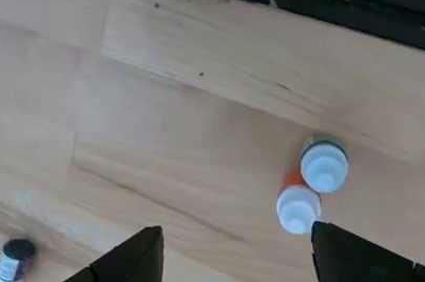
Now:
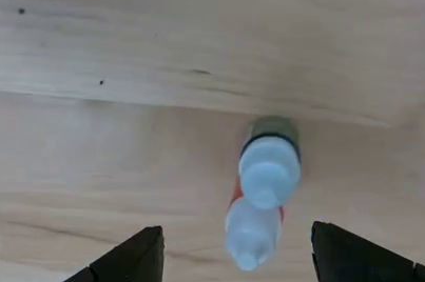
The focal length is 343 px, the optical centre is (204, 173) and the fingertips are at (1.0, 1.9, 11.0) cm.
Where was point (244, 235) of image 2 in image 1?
[299, 207]
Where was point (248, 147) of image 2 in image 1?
[312, 148]
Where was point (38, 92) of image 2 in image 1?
[146, 68]
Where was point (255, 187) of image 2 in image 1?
[317, 175]
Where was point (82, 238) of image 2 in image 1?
[137, 195]
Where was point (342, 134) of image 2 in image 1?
[376, 159]
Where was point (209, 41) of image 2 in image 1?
[296, 66]
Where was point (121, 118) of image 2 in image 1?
[204, 106]
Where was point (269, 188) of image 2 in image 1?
[328, 177]
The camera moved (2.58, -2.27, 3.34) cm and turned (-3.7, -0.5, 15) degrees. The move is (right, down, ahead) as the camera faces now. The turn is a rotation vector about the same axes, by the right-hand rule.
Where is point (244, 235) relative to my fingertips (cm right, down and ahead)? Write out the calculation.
In image 1: (299, 207)
Lens distortion: small
With the camera's turn undone = (299, 207) rotated by (3.7, 0.5, -15) degrees = (305, 159)
Parallax in y = 159 - 235 = -76 px
Pixels from centre = 159 - 173 = -14 px
Depth = (focal length * move down - pixels from centre * move ahead) / parallax = (343 * (-2.27) - (-14) * 3.34) / (-76) = (-778.61 - (-46.76)) / (-76) = -731.85 / (-76) = 9.6 cm
Right of the camera = (x - centre x) * depth / focal length = (244 - 204) * 9.6 / 343 = 1.1 cm
Down from the camera = (y - centre y) * depth / focal length = (235 - 173) * 9.6 / 343 = 1.7 cm
From the fingertips = (right, down, depth) - fingertips = (1.1, 1.7, 9.6) - (1.0, 1.9, 11.0) = (0.1, -0.2, -1.4) cm
Would closing now pinch that exact spot? yes
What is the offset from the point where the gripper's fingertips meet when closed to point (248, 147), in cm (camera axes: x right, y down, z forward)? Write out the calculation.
In image 1: (312, 148)
Lens distortion: small
With the camera's turn undone = (312, 148) rotated by (3.7, 0.5, -15) degrees = (303, 98)
Parallax in x = 303 - 248 = 55 px
Pixels from centre = 303 - 204 = 99 px
Depth = (focal length * move right - pixels from centre * move ahead) / parallax = (343 * 2.58 - 99 * 3.34) / 55 = (884.94 - 330.66) / 55 = 554.28 / 55 = 10.1 cm
Right of the camera = (x - centre x) * depth / focal length = (248 - 204) * 10.1 / 343 = 1.3 cm
Down from the camera = (y - centre y) * depth / focal length = (147 - 173) * 10.1 / 343 = -0.8 cm
From the fingertips = (right, down, depth) - fingertips = (1.3, -0.8, 10.1) - (1.0, 1.9, 11.0) = (0.3, -2.7, -0.9) cm
Would closing now pinch that exact spot? no
